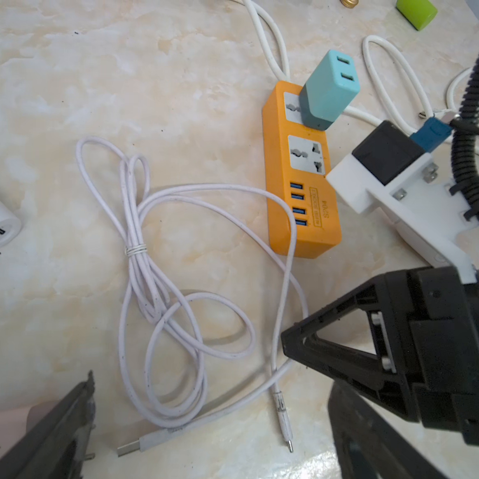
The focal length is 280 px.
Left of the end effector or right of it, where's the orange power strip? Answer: right
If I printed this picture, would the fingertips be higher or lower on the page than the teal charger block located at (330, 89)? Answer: lower
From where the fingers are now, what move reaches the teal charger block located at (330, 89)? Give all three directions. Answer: right: 9.4 cm / up: 8.9 cm / forward: 18.6 cm
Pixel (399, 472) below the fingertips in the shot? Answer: yes
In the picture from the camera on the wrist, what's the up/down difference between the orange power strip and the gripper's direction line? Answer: up: 4.9 cm
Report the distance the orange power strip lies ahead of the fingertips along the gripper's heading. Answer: 18.9 cm
